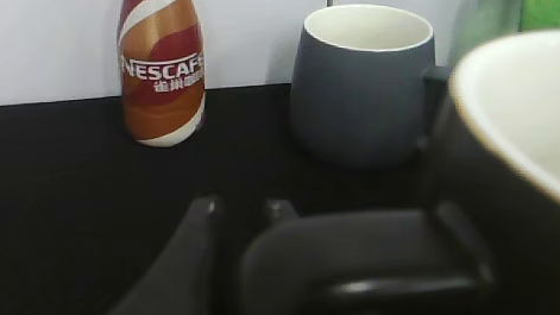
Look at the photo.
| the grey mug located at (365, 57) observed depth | 334 millimetres |
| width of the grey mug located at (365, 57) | 81 millimetres |
